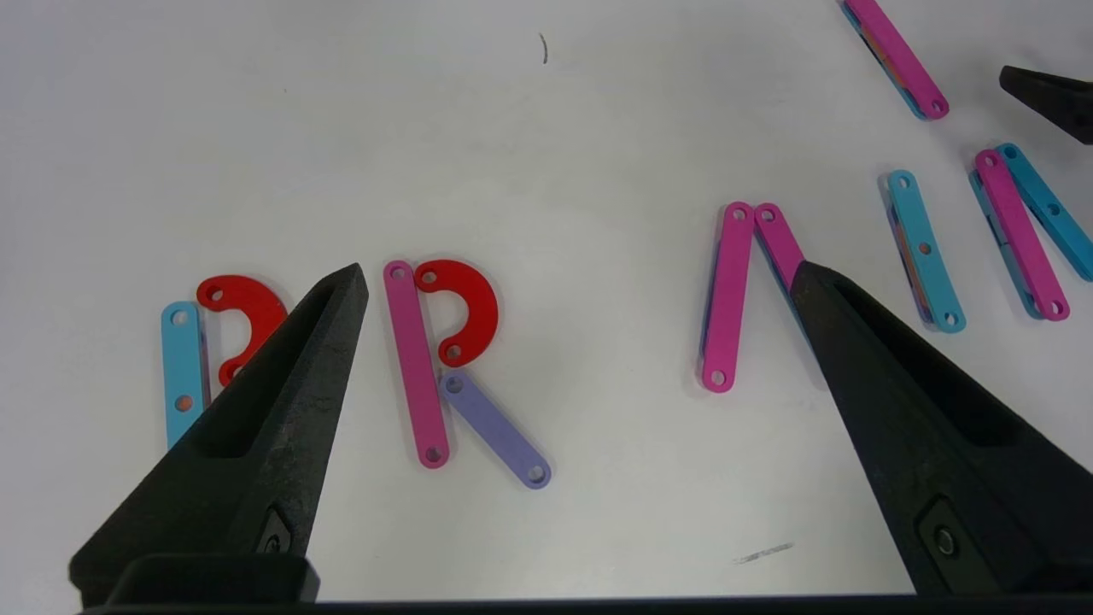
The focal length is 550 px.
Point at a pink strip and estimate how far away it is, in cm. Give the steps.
Position in the image: (407, 323)
Edges: (396, 260), (436, 468)
Apparent span = √((436 - 396)² + (468 - 260)²) = 212 px
Actual span ≈ 13.1 cm
Depth = focal length · actual span / apparent span = 550 · 13.1 / 212 = 34.0 cm
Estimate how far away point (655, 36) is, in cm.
43.4
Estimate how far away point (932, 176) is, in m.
0.41
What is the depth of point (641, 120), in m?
0.41
